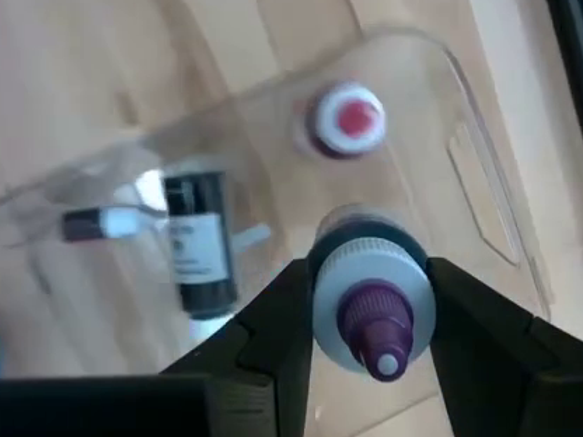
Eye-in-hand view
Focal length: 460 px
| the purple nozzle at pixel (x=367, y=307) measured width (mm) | 14 |
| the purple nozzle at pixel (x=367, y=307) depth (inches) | 3.4 |
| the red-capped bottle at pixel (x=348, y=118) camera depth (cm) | 19.0 |
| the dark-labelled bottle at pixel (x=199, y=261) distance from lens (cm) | 24.6 |
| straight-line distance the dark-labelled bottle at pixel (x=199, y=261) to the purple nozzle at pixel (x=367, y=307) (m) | 0.178 |
